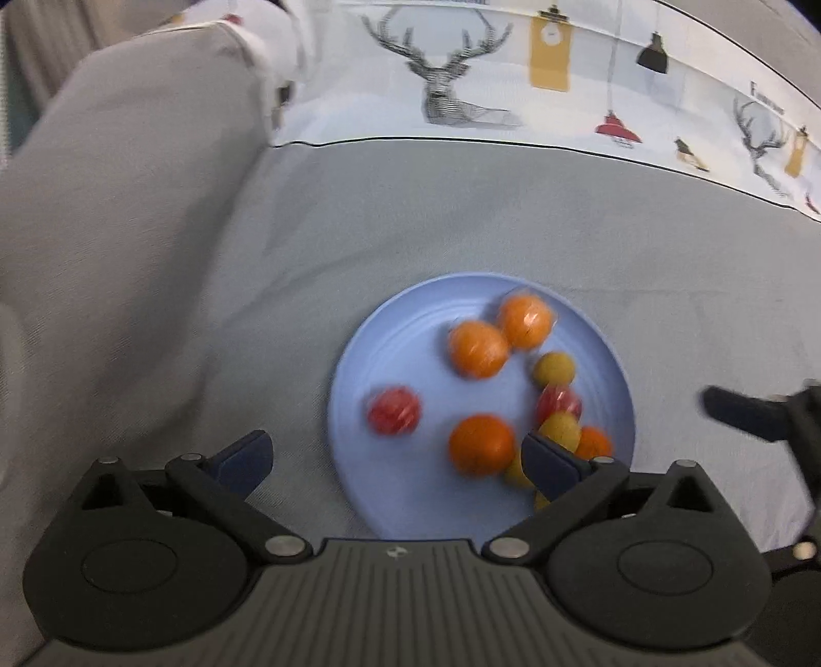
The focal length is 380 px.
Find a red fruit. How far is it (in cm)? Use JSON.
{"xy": [394, 413], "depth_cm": 21.6}
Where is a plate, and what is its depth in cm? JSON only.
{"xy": [403, 485], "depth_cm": 21.4}
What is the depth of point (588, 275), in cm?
29.9
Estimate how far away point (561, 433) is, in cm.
19.7
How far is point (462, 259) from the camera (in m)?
0.300
